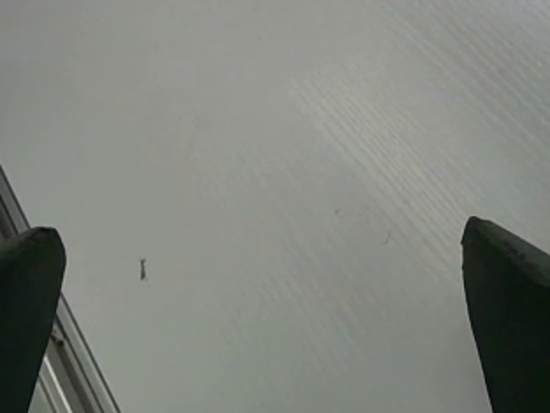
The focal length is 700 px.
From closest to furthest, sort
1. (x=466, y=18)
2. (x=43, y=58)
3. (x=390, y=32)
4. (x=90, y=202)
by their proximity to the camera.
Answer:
(x=466, y=18) < (x=390, y=32) < (x=90, y=202) < (x=43, y=58)

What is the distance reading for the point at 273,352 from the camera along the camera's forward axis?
13.23 inches

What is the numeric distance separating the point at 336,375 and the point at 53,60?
0.930 ft

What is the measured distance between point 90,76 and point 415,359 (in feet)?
0.87

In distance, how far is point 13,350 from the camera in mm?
125

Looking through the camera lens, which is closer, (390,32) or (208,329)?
(390,32)

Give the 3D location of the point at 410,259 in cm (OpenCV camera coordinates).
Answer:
(5.6, 2.1, 28.8)

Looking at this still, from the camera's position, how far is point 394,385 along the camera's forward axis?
294 mm

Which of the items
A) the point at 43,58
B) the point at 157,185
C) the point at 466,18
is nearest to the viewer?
the point at 466,18

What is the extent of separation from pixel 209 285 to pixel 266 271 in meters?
0.04

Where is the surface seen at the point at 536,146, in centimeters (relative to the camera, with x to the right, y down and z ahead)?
(9.7, -2.2, 25.4)

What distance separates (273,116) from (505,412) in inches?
9.03

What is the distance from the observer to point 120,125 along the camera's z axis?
16.18 inches

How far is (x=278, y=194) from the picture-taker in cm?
33.4

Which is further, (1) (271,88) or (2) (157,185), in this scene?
(2) (157,185)

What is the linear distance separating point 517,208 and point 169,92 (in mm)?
204

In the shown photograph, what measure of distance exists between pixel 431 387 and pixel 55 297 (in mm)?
181

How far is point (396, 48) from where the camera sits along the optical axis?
0.29 meters

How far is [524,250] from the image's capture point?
121 mm

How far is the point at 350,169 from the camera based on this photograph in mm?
307

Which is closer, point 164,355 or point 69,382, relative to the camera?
point 164,355

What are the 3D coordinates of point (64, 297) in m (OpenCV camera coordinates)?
(-0.134, 0.058, 0.450)

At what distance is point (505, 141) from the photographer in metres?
0.26
